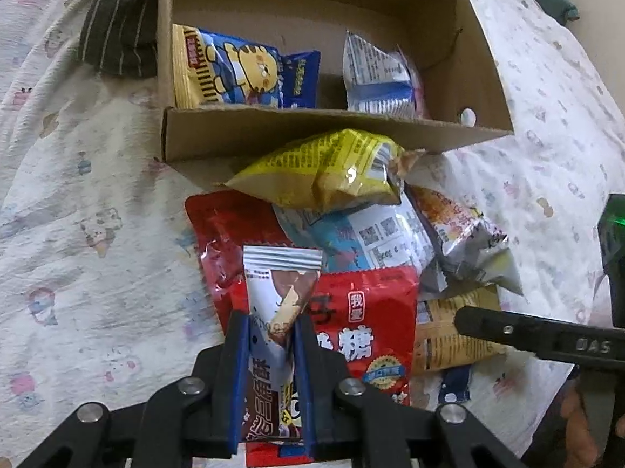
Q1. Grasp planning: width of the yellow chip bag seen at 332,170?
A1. 4.0 centimetres

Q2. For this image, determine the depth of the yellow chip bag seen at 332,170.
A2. 16.4 centimetres

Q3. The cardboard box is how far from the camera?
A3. 17.6 centimetres

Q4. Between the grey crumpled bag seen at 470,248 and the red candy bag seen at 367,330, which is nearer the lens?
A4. The red candy bag

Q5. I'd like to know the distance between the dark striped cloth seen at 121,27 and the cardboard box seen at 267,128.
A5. 15.8 centimetres

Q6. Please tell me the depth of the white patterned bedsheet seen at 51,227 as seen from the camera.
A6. 18.3 centimetres

